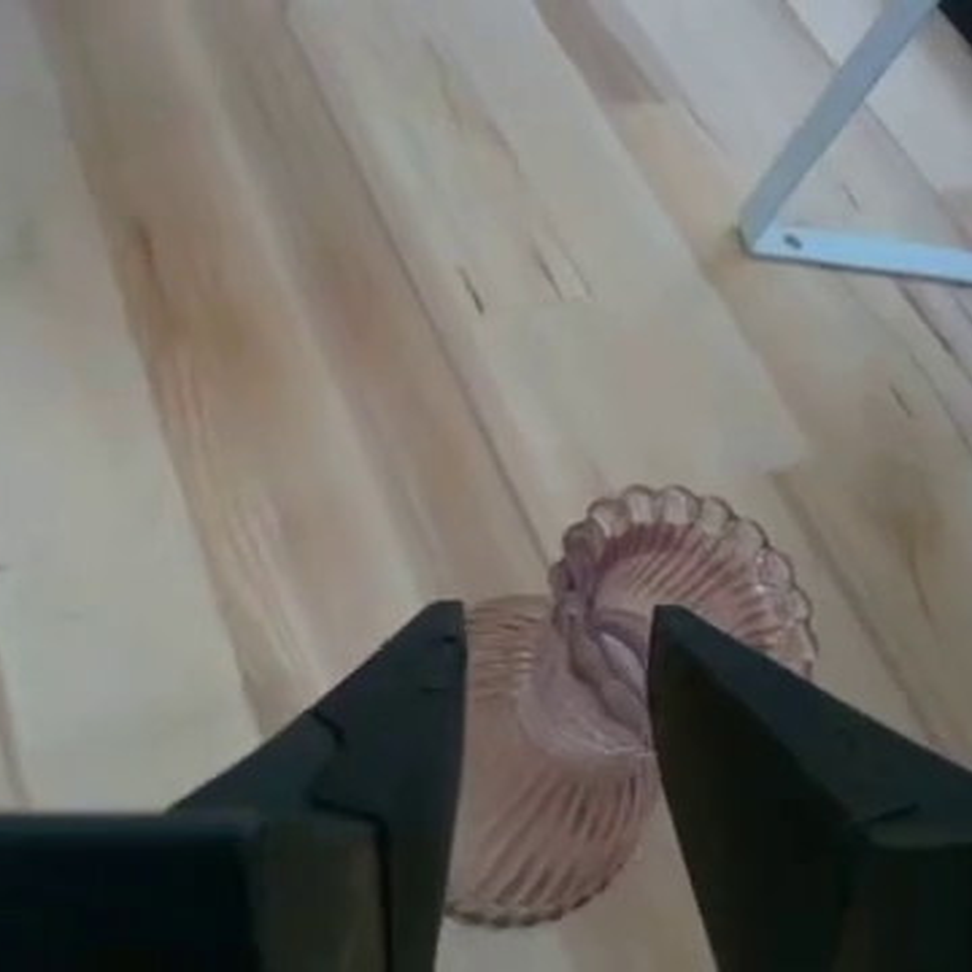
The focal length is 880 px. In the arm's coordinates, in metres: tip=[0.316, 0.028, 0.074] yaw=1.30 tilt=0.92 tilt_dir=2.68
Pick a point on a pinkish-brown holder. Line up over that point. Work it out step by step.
Pinkish-brown holder: at (562, 784)
Where the gripper would land: (419, 791)
Error right in the picture ≈ 0.017 m
Error up in the picture ≈ -0.006 m
Picture right, in the arm's axes = (cos(yaw), sin(yaw)) = (cos(1.30), sin(1.30)) = (0.267, 0.964)
Picture up, in the arm's axes = (-sin(yaw), cos(yaw)) = (-0.964, 0.267)
Move = error right * picture right + error up * picture up = 0.017 * (0.267, 0.964) + (-0.006) * (-0.964, 0.267) = (0.010, 0.015) m
Goal = tip + move = (0.316, 0.028) + (0.010, 0.015) = (0.326, 0.043) m
Distance to move = sqrt(0.010^2 + 0.015^2) = 0.018 m
Already lined up (within 0.02 m)? 0.018 < 0.02, so yes
